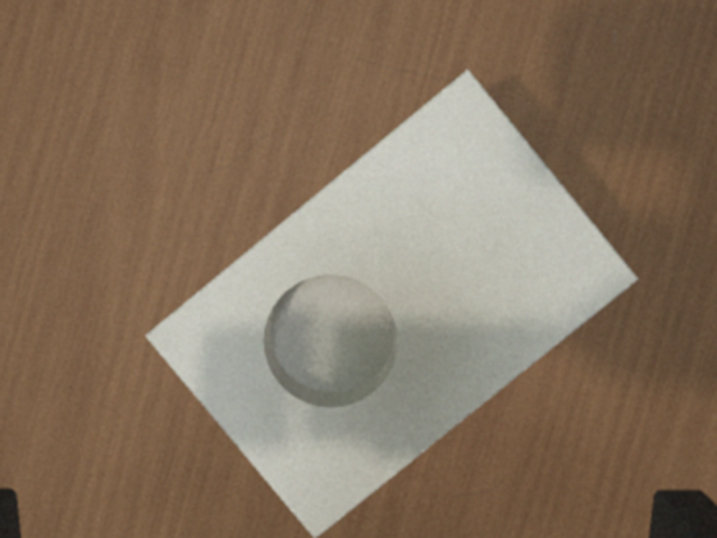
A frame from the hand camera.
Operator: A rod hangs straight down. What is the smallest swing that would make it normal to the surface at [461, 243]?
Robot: ~0 degrees
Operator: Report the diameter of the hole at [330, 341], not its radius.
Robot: ~2.9 cm
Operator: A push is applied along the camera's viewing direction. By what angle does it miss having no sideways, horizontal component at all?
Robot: ~6 degrees
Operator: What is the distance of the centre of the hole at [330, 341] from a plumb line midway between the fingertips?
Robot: ~1.6 cm
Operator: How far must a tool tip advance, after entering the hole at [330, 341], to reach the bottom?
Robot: ~1.1 cm
